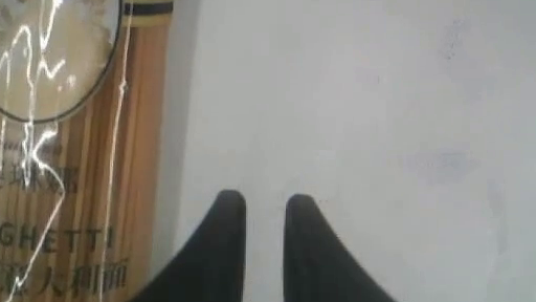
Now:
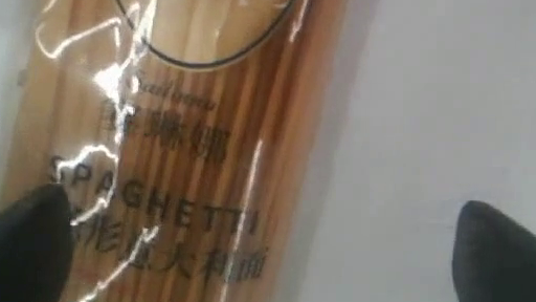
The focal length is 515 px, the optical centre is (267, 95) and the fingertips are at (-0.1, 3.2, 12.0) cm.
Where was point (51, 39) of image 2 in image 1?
out of view
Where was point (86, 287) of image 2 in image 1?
out of view
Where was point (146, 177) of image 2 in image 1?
[15, 218]
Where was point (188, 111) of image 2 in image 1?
[42, 158]
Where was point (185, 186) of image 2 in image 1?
[48, 219]
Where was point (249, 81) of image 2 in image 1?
[88, 124]
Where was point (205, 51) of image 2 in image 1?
[49, 108]
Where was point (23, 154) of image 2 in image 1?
out of view
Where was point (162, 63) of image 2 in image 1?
[16, 123]
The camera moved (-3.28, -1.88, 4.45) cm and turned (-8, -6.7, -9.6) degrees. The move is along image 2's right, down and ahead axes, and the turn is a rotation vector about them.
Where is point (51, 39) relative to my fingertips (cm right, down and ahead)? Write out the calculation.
In image 1: out of view, so can't triangulate
Depth by eye ≈ 13.7 cm
Right of the camera = (x − centre x) × depth ÷ focal length = (51 − 267) × 13.7 ÷ 515 = -5.7 cm
Down from the camera = (y − centre y) × depth ÷ focal length = (39 − 95) × 13.7 ÷ 515 = -1.5 cm
From the fingertips = (right, down, depth) − fingertips = (-5.7, -1.5, 13.7) − (-0.1, 3.2, 12.0) = (-5.6, -4.7, 1.7) cm
Between the fingers? no
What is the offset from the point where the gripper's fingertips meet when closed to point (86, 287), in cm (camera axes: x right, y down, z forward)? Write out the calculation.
In image 1: out of view, so can't triangulate
Depth by eye ≈ 14.2 cm
Right of the camera = (x − centre x) × depth ÷ focal length = (86 − 267) × 14.2 ÷ 515 = -5.0 cm
Down from the camera = (y − centre y) × depth ÷ focal length = (287 − 95) × 14.2 ÷ 515 = 5.3 cm
From the fingertips = (right, down, depth) − fingertips = (-5.0, 5.3, 14.2) − (-0.1, 3.2, 12.0) = (-4.9, 2.1, 2.2) cm
Between the fingers? no
